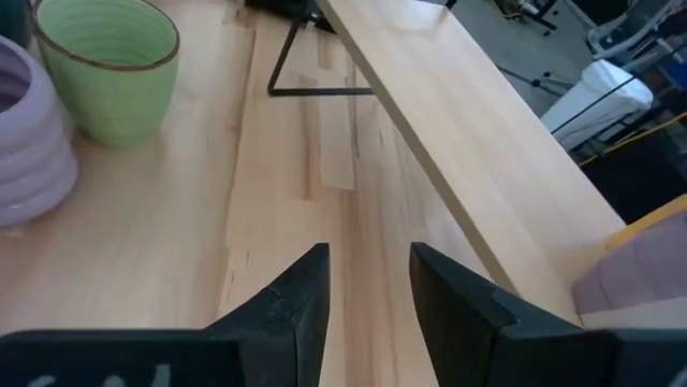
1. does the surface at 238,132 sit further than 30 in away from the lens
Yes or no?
No
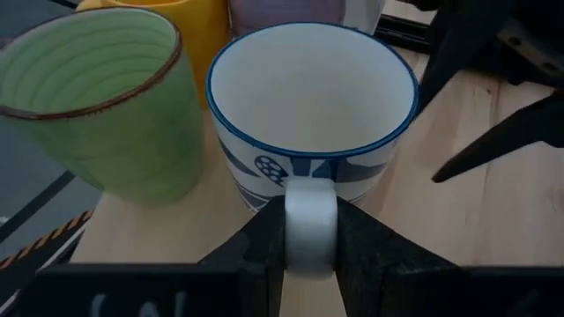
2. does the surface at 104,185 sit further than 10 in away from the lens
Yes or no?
No
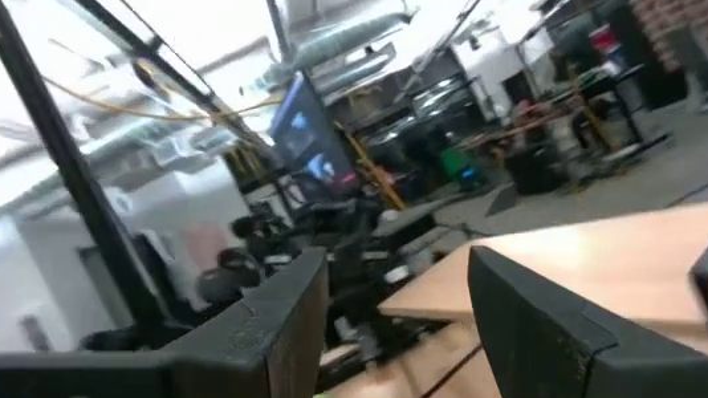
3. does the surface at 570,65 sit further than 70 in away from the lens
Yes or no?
Yes
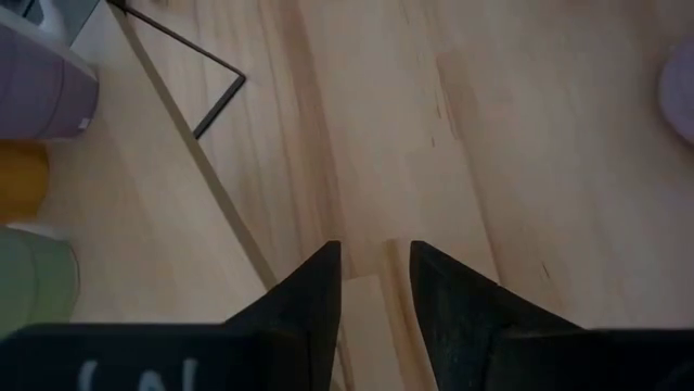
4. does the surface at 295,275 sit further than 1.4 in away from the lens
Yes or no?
Yes
